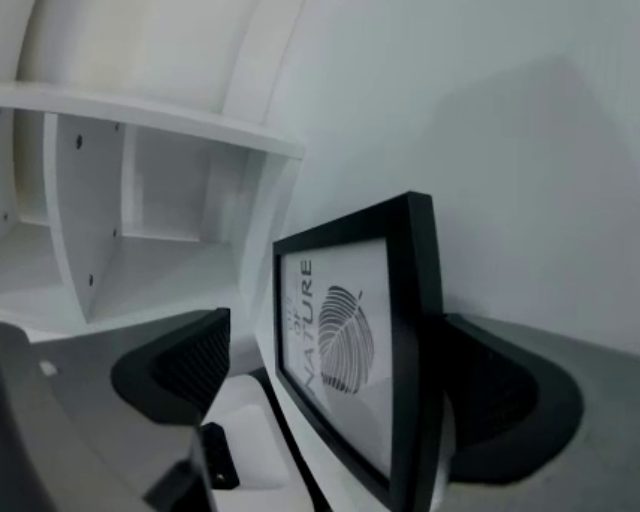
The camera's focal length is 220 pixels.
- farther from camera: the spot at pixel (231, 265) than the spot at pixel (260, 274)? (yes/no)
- yes
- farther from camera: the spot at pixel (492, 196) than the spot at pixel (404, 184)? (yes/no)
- no
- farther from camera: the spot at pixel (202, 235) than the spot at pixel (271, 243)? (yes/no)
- yes
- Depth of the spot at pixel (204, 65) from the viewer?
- 281 mm
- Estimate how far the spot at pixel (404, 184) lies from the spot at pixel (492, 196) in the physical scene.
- 49 mm
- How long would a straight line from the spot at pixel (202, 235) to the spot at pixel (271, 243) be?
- 269 mm
